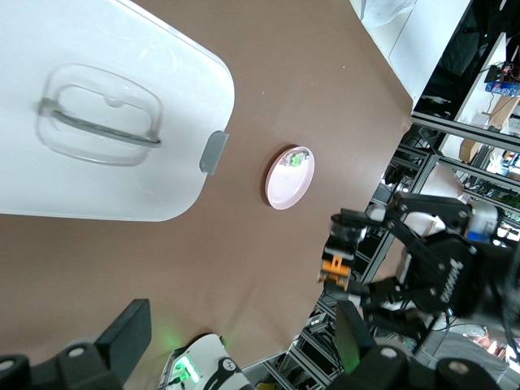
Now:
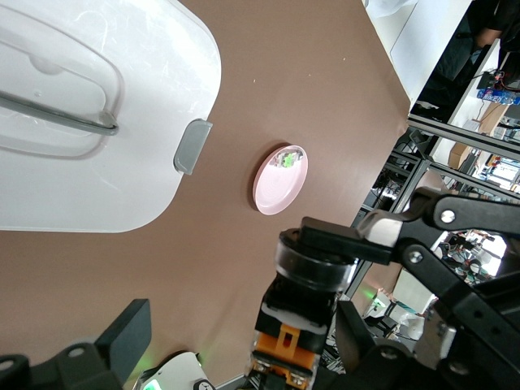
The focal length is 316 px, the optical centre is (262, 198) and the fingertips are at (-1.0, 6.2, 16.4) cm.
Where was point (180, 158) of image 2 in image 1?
[205, 162]
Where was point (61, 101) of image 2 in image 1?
[122, 125]
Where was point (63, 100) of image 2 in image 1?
[124, 124]
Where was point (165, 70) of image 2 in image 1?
[192, 96]
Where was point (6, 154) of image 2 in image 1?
[86, 164]
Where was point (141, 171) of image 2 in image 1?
[175, 173]
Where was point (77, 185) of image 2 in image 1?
[130, 185]
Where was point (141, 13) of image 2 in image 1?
[175, 58]
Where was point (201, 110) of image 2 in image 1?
[219, 123]
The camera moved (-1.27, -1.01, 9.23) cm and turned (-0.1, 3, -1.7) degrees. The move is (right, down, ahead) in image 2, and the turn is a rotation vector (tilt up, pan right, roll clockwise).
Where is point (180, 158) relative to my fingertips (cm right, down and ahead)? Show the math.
In image 1: (205, 162)
Lens distortion: small
Corrected for the turn = (205, 162) rotated by (0.1, -3, 1.7) degrees = (189, 159)
Shift in x = 189 - 180 = 9 px, too small to triangulate
Depth ≈ 34.6 cm
Right of the camera = (x - centre x) · depth / focal length = (180 - 262) · 34.6 / 316 = -9.0 cm
Down from the camera = (y - centre y) · depth / focal length = (158 - 198) · 34.6 / 316 = -4.4 cm
From the fingertips = (right, down, depth) - fingertips = (-9.0, -4.4, 34.6) - (-1.0, 6.2, 16.4) = (-8.0, -10.6, 18.2) cm
Between the fingers? no
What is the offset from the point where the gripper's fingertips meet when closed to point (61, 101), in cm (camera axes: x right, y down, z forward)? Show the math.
In image 1: (122, 125)
Lens distortion: small
Corrected for the turn = (122, 125) rotated by (0.1, -3, 1.7) degrees = (104, 118)
Shift in x = 104 - 61 = 43 px
Pixels from centre = 104 - 262 = -158 px
Depth = (focal length · move right - pixels from centre · move ahead) / shift = (316 · (-1.27) - (-158) · 9.23) / 43 = (-401.32 - (-1458.34)) / 43 = 1057.02 / 43 = 24.6 cm
Right of the camera ≈ -15.8 cm
Down from the camera ≈ -7.6 cm
From the fingertips = (right, down, depth) - fingertips = (-15.8, -7.6, 24.6) - (-1.0, 6.2, 16.4) = (-14.8, -13.8, 8.2) cm
Between the fingers? no
